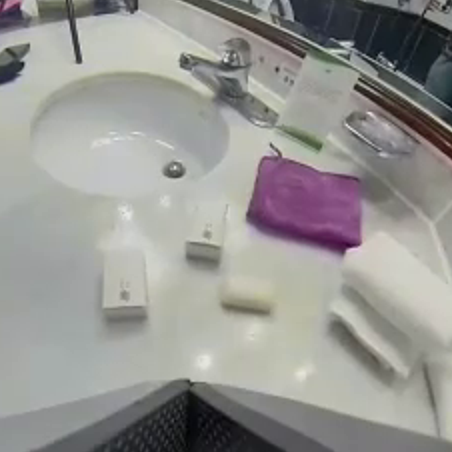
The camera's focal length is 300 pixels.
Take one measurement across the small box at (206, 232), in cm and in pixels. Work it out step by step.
Actual span ≈ 6.7 cm
Edge pixels: (203, 258), (210, 202)
Span in pixels = sqrt((210 - 203)^2 + (258 - 202)^2) = 56 px
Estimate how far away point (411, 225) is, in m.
0.40
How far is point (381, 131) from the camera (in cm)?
40.2
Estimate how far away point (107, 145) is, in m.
0.67
